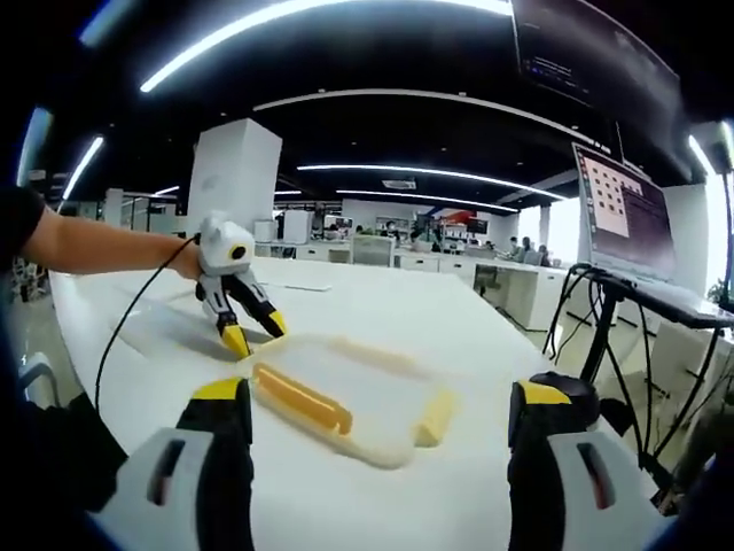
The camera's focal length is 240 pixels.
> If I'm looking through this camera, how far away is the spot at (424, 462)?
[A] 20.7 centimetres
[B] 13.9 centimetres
[B] 13.9 centimetres
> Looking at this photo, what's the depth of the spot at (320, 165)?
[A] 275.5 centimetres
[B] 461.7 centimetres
[B] 461.7 centimetres
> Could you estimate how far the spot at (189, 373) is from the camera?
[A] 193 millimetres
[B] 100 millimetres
[A] 193 millimetres
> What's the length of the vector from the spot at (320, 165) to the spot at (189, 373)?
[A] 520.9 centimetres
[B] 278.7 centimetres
[A] 520.9 centimetres
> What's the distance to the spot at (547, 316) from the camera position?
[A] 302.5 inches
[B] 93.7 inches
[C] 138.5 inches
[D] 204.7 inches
[B] 93.7 inches
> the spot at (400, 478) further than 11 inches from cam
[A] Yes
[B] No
[B] No
